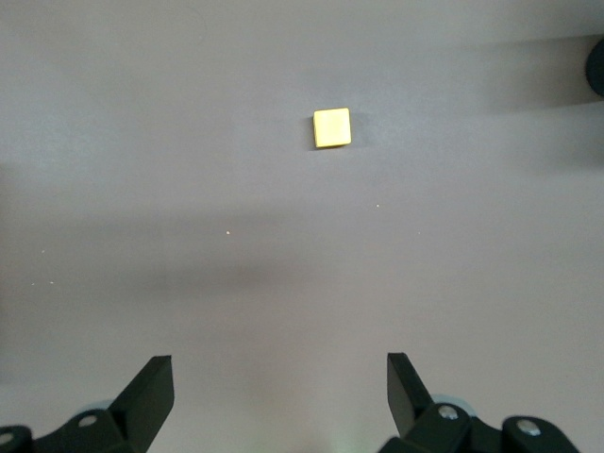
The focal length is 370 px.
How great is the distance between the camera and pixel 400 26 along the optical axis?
53.6 cm

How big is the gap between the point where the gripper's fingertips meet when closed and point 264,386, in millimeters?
524

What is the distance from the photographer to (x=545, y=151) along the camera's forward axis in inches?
22.07

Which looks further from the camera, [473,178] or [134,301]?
[134,301]

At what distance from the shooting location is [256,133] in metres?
0.565

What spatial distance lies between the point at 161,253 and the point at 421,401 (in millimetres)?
556

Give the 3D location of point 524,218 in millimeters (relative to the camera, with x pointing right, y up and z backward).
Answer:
(351, 15, -579)

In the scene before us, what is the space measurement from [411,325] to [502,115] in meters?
0.361

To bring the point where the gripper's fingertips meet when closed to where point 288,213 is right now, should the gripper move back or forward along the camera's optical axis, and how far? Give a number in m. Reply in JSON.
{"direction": "forward", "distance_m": 0.422}

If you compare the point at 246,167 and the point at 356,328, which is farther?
the point at 356,328

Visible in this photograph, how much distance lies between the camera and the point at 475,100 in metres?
0.550

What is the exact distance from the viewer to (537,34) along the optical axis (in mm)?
532

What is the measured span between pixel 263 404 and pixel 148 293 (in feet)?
0.917

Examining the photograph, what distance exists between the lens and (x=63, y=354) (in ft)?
2.078

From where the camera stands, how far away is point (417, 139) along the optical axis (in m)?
0.562

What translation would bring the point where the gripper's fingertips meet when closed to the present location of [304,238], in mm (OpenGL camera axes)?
(11, 43, -428)

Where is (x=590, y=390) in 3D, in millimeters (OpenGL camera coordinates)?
(496, -281, -628)

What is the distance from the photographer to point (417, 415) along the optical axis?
113mm

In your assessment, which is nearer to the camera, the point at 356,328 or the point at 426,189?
the point at 426,189

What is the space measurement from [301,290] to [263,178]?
0.631ft

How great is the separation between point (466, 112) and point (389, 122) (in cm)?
11.8

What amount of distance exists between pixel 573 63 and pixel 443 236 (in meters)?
0.316

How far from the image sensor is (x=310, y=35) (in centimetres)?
54.1

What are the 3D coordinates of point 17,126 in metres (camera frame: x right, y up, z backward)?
(-0.450, 0.159, -0.568)

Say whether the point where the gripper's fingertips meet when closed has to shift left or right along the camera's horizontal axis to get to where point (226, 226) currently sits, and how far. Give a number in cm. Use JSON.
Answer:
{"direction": "left", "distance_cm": 11.4}
